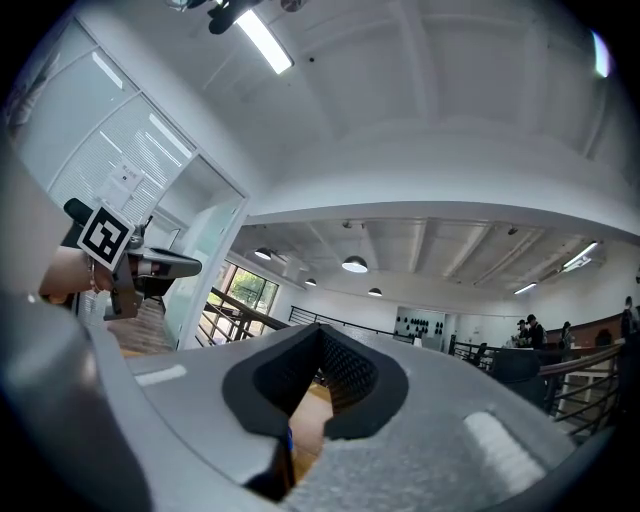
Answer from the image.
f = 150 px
Query: Which is nearer to the camera, would you say: pixel [285, 248] or pixel [370, 189]? Reply in plain English.
Result: Pixel [370, 189], it seems.
Query: How far from the camera would you say pixel [277, 228] is? Answer in meters. Reply in plain English.
Result: Roughly 5.16 metres from the viewpoint.
Query: What distance separates pixel [385, 120] from the camera? Answer in meters. Reply in plain English.
Result: About 1.70 metres.
Query: Depth to pixel [237, 271], please. Answer in meters. Reply in plain English.
Result: Estimated at 5.72 metres.
Query: Is the camera more than 10 metres away from pixel [390, 329]?
Result: no
